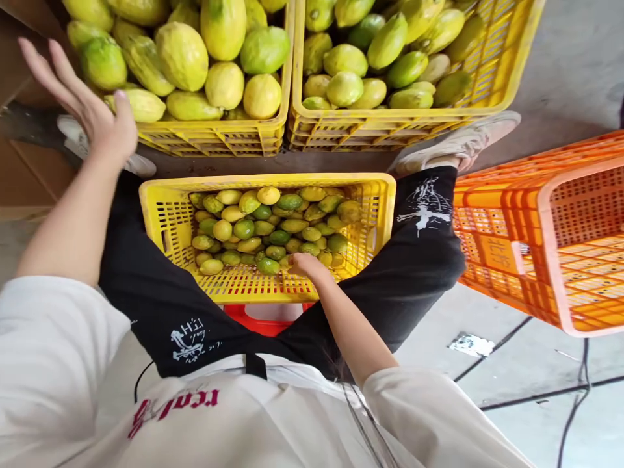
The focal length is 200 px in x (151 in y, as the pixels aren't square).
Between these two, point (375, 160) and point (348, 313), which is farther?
point (375, 160)

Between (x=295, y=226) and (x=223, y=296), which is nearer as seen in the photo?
(x=223, y=296)

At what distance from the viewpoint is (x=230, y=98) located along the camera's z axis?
0.976ft

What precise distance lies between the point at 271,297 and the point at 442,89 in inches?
24.94

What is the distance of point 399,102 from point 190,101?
0.360m

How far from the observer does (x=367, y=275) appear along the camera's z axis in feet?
1.335

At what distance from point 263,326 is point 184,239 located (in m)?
0.363

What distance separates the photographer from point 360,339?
31.3 cm

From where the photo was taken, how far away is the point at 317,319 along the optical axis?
40.4cm

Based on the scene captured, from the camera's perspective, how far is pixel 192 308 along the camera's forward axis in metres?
0.336

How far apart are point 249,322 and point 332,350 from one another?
224 mm

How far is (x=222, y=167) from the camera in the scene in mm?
580

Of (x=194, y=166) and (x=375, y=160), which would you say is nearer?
(x=194, y=166)

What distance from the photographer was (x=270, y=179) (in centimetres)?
37.2

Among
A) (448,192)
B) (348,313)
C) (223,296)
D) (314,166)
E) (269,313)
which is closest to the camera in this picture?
(348,313)

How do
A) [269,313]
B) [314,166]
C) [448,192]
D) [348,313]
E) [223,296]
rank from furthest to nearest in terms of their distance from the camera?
[269,313]
[314,166]
[448,192]
[223,296]
[348,313]

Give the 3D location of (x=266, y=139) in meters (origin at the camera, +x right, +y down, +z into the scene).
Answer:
(-0.102, -0.277, 0.436)

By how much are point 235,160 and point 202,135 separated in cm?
20.1

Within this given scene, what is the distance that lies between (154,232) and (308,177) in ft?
1.148

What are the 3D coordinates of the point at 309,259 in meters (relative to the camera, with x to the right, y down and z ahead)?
(-0.011, 0.073, 0.450)

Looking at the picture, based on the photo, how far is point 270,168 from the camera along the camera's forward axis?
2.007 ft

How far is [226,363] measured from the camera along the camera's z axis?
0.945ft

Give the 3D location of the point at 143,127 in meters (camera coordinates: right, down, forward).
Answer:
(-0.300, -0.256, 0.302)
